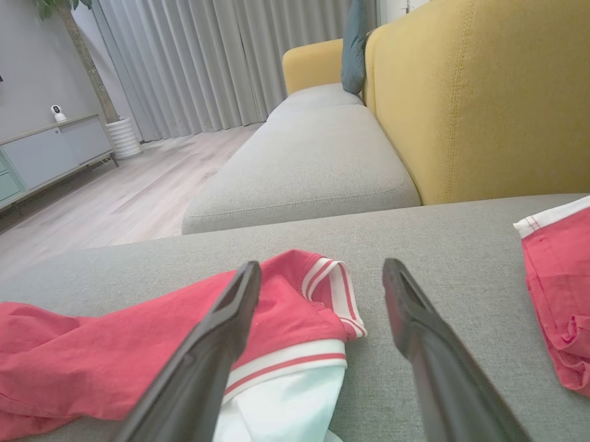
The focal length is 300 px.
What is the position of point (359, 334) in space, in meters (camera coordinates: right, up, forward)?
(0.052, -0.091, 0.232)

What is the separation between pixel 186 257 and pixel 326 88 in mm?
2126

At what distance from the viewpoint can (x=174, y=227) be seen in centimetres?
151.8

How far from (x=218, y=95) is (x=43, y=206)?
215.9cm

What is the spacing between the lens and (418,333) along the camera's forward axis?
0.072 meters

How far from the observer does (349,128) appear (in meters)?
1.071

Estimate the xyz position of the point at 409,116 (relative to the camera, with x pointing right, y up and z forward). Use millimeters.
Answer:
(276, 252, 728)

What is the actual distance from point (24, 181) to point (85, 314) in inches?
95.43

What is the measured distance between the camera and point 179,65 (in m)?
3.612

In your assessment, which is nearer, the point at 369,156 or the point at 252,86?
the point at 369,156

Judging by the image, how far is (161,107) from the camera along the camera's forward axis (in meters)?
3.843

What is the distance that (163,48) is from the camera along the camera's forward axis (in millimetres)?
3549

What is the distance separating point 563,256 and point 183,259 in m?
0.435

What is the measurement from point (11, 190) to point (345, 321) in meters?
2.651

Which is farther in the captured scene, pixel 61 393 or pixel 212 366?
pixel 61 393

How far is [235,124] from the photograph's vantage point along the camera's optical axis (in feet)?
12.657

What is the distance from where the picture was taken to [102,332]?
0.828 ft

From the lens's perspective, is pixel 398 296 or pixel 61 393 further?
pixel 61 393

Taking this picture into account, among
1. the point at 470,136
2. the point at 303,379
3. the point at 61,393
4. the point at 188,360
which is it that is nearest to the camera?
the point at 188,360

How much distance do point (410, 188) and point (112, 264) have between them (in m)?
0.582

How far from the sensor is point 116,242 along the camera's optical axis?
149.2 cm

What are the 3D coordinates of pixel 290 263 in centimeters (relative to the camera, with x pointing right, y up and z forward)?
(-0.4, -3.8, 26.4)

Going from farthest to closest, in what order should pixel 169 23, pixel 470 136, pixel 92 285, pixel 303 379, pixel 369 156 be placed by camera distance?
pixel 169 23
pixel 369 156
pixel 470 136
pixel 92 285
pixel 303 379
